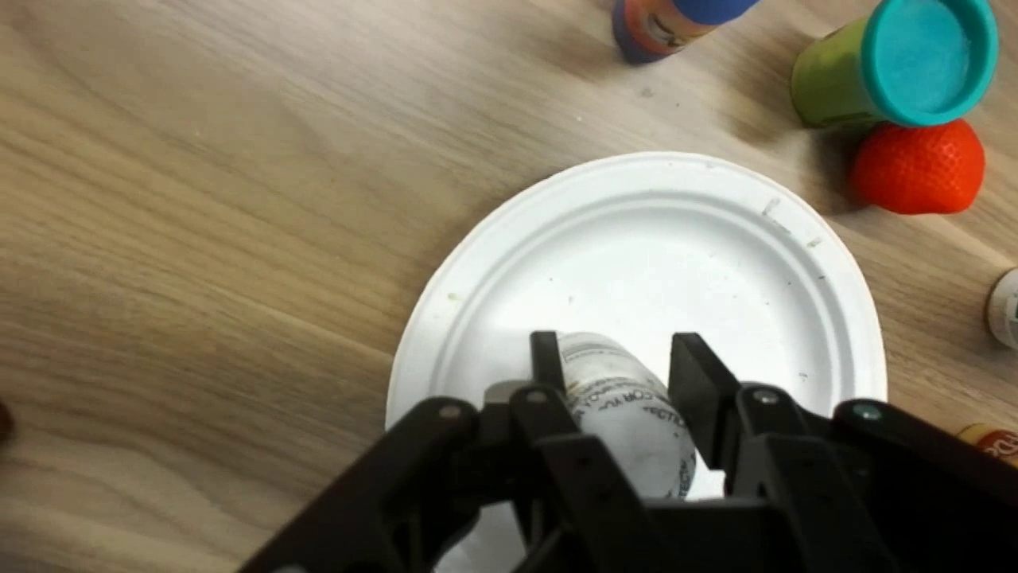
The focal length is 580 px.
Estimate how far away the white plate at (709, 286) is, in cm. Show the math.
Actual size ≈ 18.6 cm
Opposite edges: (421, 293), (864, 279)
Apparent size = √((864 − 421)² + (293 − 279)²) = 443 px
Distance = focal length × actual size / apparent size = 580 × 18.6 / 443 = 24.4 cm
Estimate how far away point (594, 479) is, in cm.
9.2
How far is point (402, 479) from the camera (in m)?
0.10
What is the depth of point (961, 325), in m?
0.28
